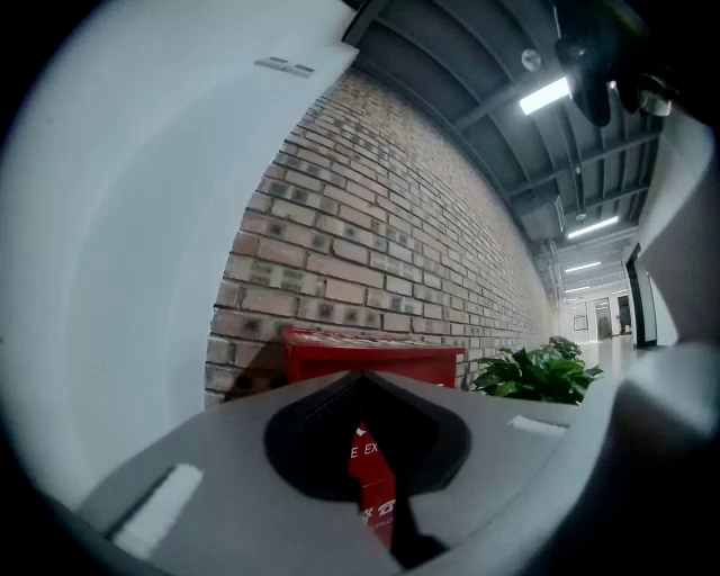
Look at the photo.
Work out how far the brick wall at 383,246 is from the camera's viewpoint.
54.1 cm.

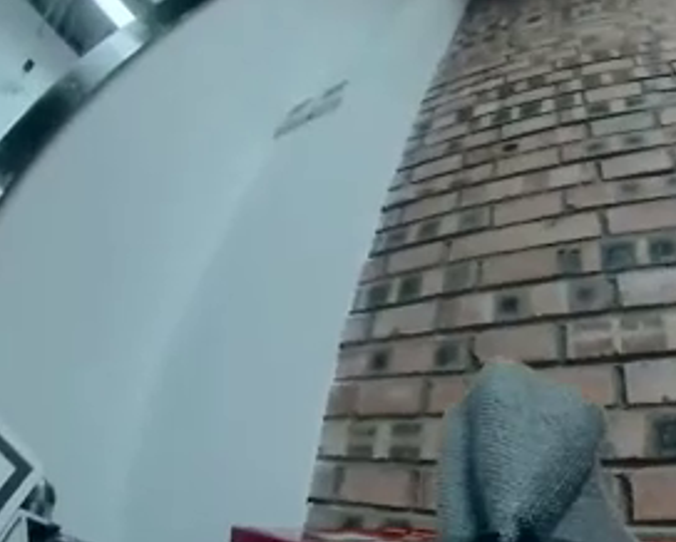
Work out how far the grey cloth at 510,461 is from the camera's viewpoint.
10.1 cm.

